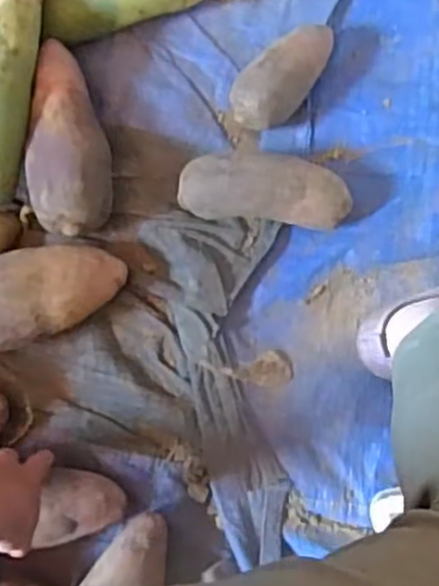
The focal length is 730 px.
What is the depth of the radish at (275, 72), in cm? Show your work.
Edges: (235, 125), (331, 29)
Real size ≈ 13.2 cm
Size in the image = √((331 − 235)² + (125 − 29)²) = 136 px
Distance = focal length × real size ÷ size in the image = 730 × 13.2 ÷ 136 = 70.9 cm
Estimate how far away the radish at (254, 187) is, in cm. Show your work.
Edges: (178, 182), (352, 199)
Real size ≈ 16.7 cm
Size in the image = √((352 − 178)² + (199 − 182)²) = 175 px
Distance = focal length × real size ÷ size in the image = 730 × 16.7 ÷ 175 = 69.7 cm
